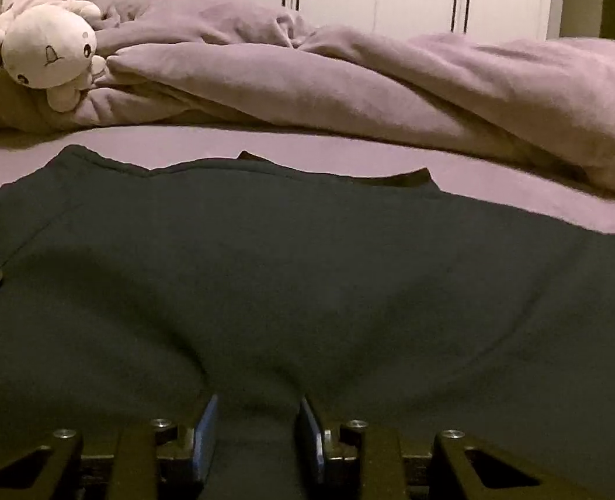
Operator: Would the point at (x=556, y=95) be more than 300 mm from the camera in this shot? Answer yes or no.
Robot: yes
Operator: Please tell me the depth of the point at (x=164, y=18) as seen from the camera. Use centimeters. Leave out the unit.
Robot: 70.3
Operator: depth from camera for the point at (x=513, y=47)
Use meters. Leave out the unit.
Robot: 0.598
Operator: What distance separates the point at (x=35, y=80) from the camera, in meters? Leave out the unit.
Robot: 0.557
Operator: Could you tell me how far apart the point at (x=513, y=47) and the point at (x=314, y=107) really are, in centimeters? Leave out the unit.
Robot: 35.3
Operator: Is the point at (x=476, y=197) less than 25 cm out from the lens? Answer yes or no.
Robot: no
